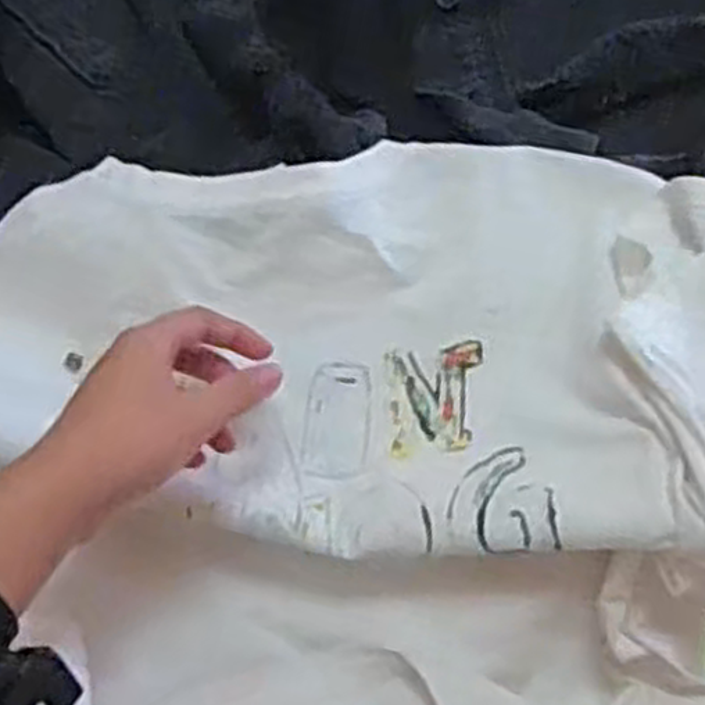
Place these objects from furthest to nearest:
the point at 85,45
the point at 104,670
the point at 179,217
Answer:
the point at 85,45, the point at 179,217, the point at 104,670

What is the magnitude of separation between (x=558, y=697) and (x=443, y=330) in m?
0.210

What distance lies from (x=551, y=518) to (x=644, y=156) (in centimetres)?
24.5

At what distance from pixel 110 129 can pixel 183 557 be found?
282 mm

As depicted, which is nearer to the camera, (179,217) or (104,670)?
(104,670)

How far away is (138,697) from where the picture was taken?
56.3 centimetres

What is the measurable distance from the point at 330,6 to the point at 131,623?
0.440m

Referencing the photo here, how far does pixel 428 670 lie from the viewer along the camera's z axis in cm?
59.3

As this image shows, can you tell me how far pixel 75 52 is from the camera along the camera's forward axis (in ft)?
2.339

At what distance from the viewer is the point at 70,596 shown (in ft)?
1.811

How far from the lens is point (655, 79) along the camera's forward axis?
659 millimetres

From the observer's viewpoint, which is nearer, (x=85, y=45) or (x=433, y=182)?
(x=433, y=182)

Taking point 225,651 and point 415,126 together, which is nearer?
point 225,651

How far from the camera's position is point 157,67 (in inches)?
27.53

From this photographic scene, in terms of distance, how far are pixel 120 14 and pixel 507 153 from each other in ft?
0.978

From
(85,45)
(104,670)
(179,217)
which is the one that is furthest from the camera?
(85,45)

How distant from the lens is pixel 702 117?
0.638 meters

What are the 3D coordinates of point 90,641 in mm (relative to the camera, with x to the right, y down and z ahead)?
(-133, 146, 556)

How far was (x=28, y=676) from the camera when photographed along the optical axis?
440 millimetres

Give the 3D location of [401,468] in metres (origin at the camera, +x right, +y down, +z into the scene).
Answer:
(0.028, 0.064, 0.593)

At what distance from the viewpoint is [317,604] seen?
0.598m

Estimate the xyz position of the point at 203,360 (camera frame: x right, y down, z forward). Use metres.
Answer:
(-0.077, 0.003, 0.551)

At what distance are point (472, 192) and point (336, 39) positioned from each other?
0.601 feet
